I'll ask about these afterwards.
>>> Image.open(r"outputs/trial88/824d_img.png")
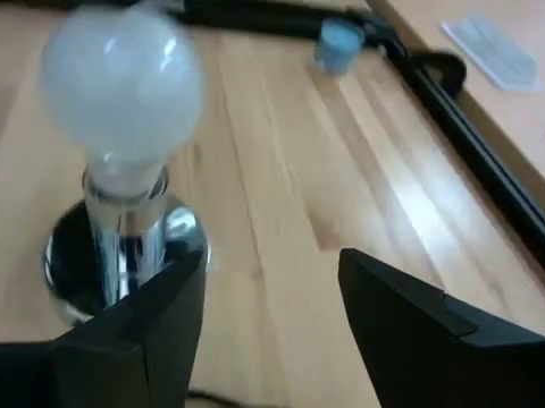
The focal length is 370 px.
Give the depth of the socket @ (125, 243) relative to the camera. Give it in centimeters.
18.8 cm

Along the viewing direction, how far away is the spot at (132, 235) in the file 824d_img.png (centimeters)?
18.5 cm

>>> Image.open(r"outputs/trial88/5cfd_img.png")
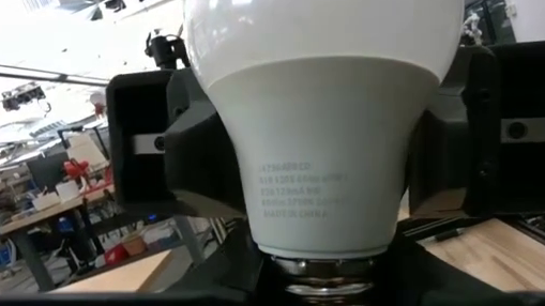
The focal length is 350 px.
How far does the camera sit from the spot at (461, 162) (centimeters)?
6.5 cm

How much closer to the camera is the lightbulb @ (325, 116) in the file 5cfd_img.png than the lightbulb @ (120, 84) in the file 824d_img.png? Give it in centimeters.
4.6 cm

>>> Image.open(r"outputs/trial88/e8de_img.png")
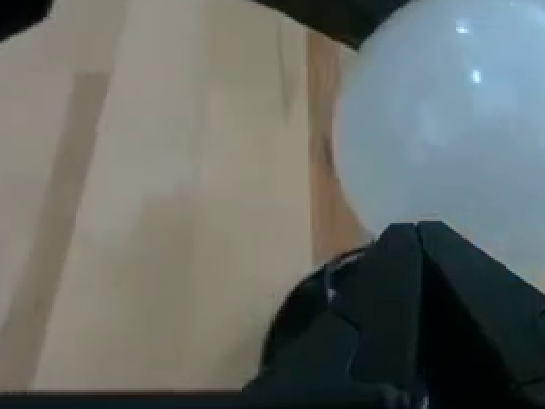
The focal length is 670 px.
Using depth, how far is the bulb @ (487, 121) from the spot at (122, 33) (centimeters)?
26.6 cm

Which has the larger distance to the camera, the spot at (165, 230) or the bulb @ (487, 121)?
The spot at (165, 230)

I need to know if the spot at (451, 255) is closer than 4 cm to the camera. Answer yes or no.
No

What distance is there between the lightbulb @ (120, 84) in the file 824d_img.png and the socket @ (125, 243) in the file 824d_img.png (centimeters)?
9.7 cm

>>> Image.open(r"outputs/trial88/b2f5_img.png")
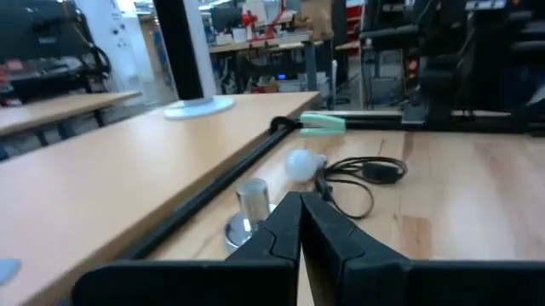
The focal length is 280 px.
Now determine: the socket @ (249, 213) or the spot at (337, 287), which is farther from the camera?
The socket @ (249, 213)

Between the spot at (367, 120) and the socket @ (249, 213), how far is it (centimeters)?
50.6 cm

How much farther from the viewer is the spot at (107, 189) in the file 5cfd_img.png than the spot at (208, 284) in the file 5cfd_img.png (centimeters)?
228.6 cm

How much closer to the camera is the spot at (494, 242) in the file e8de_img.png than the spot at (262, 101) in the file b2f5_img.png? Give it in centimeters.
104.1 cm

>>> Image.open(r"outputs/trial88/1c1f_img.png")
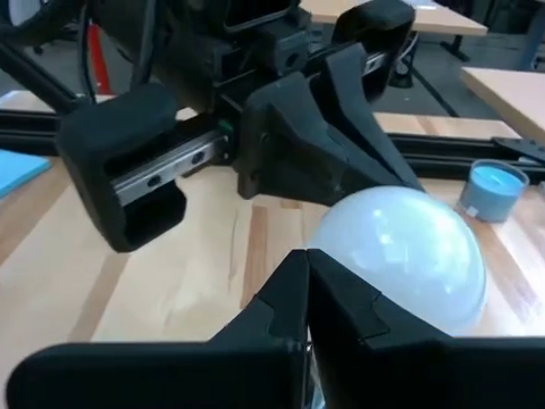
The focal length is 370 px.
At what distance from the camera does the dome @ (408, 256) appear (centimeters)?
11.5 cm

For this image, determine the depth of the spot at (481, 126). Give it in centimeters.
54.2 cm

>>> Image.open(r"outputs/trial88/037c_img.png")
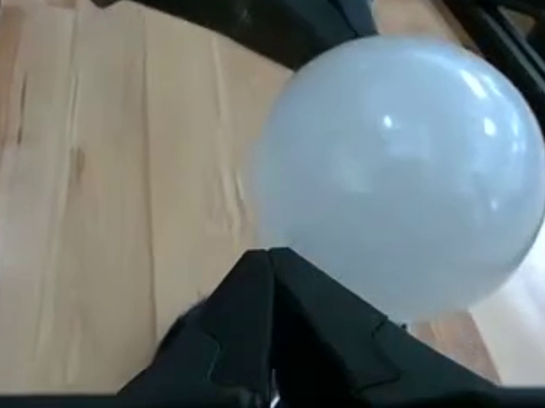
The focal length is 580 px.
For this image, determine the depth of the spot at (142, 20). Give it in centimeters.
37.2 cm

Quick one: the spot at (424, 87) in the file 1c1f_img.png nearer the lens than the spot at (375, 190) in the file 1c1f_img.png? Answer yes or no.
No

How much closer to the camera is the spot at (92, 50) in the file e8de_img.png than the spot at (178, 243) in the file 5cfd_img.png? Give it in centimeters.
224.7 cm

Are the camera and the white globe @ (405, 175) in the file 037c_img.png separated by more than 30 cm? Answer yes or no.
No

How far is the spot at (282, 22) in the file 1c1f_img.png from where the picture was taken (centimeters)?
15.6 cm

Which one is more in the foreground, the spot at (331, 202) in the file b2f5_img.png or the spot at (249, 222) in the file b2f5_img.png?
The spot at (249, 222) in the file b2f5_img.png

